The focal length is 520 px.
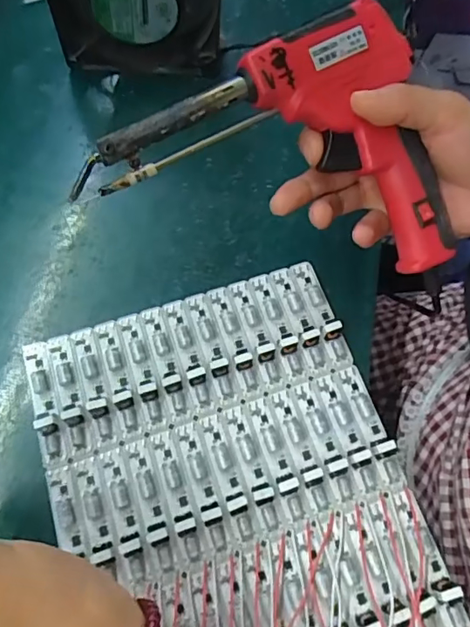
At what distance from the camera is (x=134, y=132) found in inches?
10.01

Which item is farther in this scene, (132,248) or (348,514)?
(132,248)

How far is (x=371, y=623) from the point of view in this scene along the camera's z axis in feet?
0.93

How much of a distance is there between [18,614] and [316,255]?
0.26 meters

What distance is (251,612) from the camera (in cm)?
28.5

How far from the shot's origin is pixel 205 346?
0.33 metres

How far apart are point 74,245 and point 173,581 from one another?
0.21m

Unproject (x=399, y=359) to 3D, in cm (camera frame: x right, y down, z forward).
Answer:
(13.7, 3.7, 44.1)

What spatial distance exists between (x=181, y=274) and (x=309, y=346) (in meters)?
0.10

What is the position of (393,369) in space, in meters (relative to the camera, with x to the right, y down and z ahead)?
(0.130, 0.045, 0.437)

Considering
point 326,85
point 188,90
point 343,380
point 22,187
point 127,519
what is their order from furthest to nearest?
1. point 188,90
2. point 22,187
3. point 343,380
4. point 127,519
5. point 326,85

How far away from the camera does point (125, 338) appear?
332 mm

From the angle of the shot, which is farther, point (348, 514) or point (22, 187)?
point (22, 187)

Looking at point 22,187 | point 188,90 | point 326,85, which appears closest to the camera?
point 326,85

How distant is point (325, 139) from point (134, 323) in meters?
0.16

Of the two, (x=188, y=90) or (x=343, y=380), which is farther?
(x=188, y=90)

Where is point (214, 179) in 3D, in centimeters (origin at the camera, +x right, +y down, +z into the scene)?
(-1.5, -9.9, 37.6)

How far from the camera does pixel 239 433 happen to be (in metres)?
0.32

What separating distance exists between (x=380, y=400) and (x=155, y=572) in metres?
0.22

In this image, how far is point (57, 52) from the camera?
39.9 cm

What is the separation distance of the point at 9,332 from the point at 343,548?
0.23 meters

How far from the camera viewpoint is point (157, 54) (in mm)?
385

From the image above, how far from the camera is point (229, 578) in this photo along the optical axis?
291 mm
